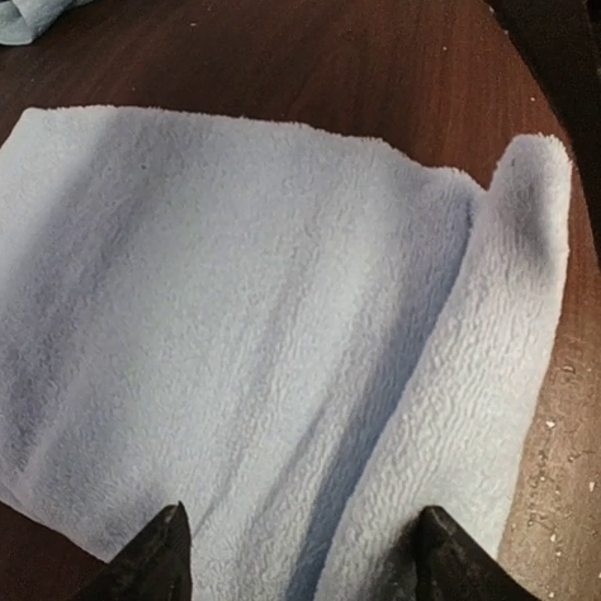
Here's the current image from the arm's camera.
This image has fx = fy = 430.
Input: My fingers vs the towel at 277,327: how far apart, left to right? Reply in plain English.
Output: It's 0.8 cm to the left.
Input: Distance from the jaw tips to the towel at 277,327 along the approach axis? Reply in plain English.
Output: The towel at 277,327: 5.6 cm.
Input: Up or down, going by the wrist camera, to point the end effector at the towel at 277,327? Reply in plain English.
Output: Shift up, then it points at the towel at 277,327.
